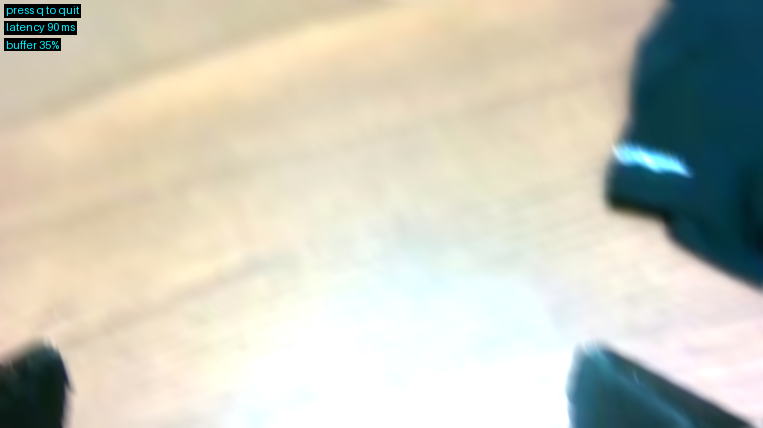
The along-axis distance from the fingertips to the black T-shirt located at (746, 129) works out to 25.3 centimetres.
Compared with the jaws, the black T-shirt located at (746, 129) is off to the right.
